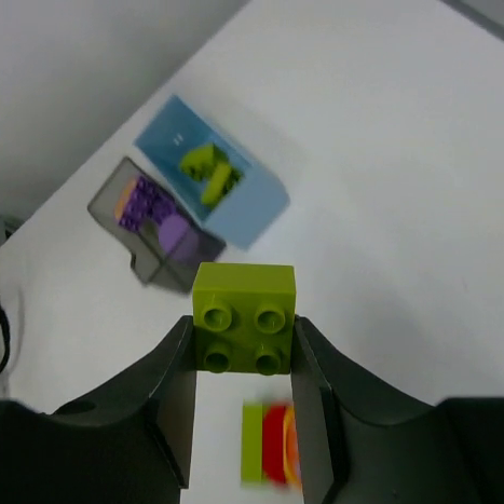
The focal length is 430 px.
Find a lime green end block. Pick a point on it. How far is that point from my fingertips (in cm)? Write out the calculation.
Where the fingertips would meet: at (244, 326), depth ≈ 14.9 cm
Lime green end block: at (253, 412), depth ≈ 34.9 cm
Ahead = object depth - fingertip depth = 34.9 - 14.9 = 20.0 cm
Right of the fingertips ≈ 0.3 cm
Down from the fingertips ≈ 10.1 cm
Distance = √(ahead² + right² + down²) = √(20.0² + 0.3² + 10.1²) = 22.4 cm
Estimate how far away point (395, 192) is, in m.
0.379
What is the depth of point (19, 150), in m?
0.703
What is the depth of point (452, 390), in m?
0.308
